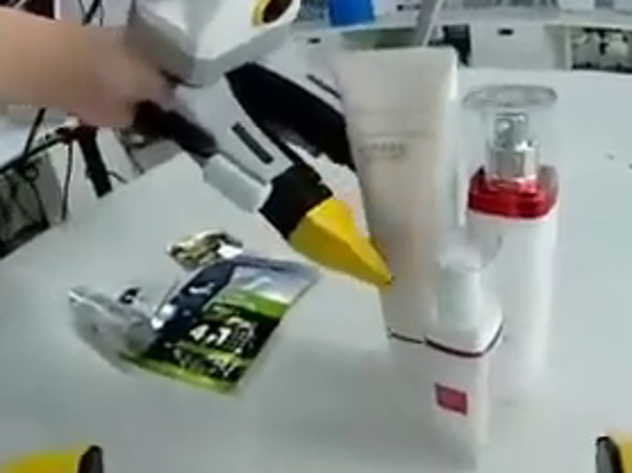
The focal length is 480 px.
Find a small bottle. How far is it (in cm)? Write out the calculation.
Position in the image: (462, 333)
Edge pixels: (423, 348), (491, 357)
Size in pixels = √((491 − 423)² + (357 − 348)²) = 69 px
Actual size ≈ 2.8 cm
Depth = focal length × actual size / size in pixels = 480 × 2.8 / 69 = 19.5 cm
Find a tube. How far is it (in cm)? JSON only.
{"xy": [396, 89], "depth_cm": 20.5}
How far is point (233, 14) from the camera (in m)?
0.19
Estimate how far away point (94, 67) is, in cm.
21.7
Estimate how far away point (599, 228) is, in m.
0.39
